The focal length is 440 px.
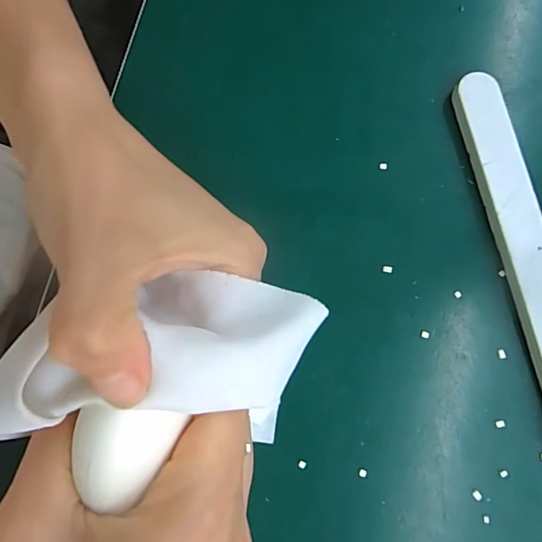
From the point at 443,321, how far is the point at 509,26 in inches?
5.66

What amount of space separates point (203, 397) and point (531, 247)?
143 millimetres

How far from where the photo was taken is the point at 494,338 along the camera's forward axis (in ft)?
0.586

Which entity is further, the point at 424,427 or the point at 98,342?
the point at 424,427

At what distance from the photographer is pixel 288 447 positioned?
0.581 ft

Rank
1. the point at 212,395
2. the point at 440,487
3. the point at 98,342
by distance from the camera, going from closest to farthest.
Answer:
1. the point at 98,342
2. the point at 212,395
3. the point at 440,487

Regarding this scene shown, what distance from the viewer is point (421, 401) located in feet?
0.579

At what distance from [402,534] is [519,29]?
22.6 centimetres

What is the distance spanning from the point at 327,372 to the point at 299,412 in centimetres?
2.0

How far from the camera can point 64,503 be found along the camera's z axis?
12.2 centimetres

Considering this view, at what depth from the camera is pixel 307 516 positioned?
17.2 centimetres

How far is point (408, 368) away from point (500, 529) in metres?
0.067

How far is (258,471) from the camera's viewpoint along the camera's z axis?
0.177 metres

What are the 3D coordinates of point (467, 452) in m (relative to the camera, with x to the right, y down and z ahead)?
(0.077, 0.071, 0.173)

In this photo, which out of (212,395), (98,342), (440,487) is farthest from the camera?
(440,487)

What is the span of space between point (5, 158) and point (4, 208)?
7.8 cm

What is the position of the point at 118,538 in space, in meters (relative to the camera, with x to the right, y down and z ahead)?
(-0.037, 0.065, 0.113)

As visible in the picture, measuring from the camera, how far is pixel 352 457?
0.573 feet

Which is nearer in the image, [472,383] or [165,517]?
[165,517]

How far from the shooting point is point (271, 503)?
0.173 meters

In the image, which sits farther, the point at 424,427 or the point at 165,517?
the point at 424,427

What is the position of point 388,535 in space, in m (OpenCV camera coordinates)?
(0.045, 0.100, 0.171)

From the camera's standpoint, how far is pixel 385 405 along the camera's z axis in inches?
6.95
